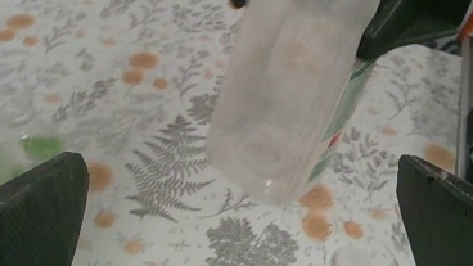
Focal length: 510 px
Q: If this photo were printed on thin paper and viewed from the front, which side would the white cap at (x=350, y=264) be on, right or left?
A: Right.
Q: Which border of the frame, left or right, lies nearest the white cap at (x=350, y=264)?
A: Right.
